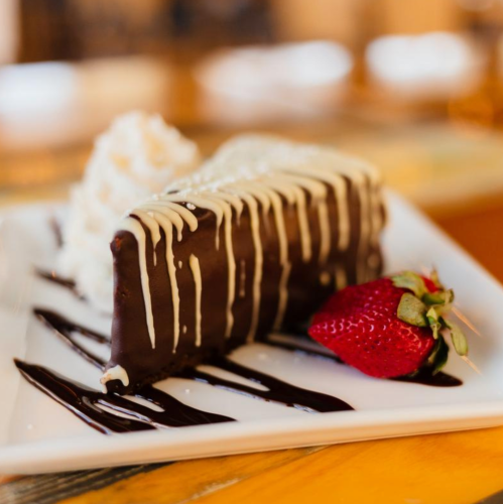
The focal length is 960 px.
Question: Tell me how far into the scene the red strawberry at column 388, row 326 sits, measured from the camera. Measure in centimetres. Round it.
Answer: 30

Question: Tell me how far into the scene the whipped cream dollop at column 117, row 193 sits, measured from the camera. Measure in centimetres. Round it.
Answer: 36

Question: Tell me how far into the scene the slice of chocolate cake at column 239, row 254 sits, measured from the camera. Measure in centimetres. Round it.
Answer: 32

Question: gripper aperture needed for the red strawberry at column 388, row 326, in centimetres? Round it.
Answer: 3

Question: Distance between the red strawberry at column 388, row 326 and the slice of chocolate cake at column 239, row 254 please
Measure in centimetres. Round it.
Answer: 6

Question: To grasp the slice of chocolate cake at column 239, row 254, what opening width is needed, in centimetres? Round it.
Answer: 6

